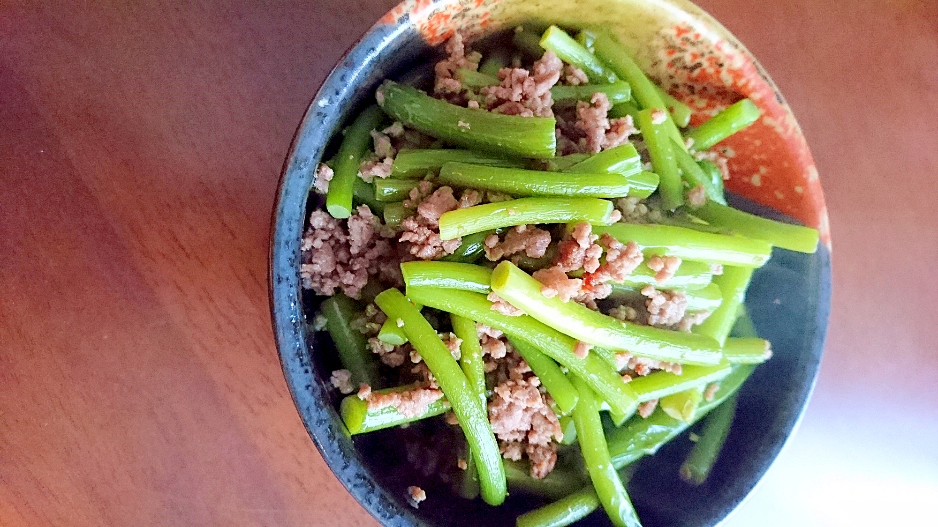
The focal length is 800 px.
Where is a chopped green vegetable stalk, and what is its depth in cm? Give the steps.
Location: (534, 339)
Edge pixels: (409, 287), (634, 394)
Size in the image = √((634 - 409)² + (394 - 287)²) = 249 px
Real size ≈ 5.3 cm
Depth = focal length × real size / size in the image = 800 × 5.3 / 249 = 17.0 cm
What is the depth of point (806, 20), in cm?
23.3
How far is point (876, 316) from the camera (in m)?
0.246
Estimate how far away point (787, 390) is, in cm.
19.5
